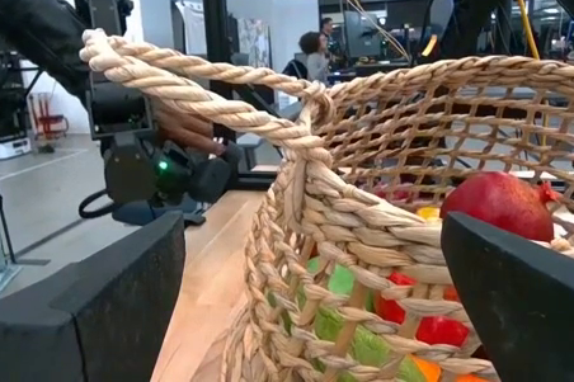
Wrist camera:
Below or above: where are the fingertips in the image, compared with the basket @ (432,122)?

The fingertips appear below the basket @ (432,122) in the image.

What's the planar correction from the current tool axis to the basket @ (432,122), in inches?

You'd move 5.2 in right and 2.0 in down.

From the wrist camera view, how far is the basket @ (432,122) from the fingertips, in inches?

Around 12.4 in to the basket @ (432,122).

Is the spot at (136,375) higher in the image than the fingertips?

No.

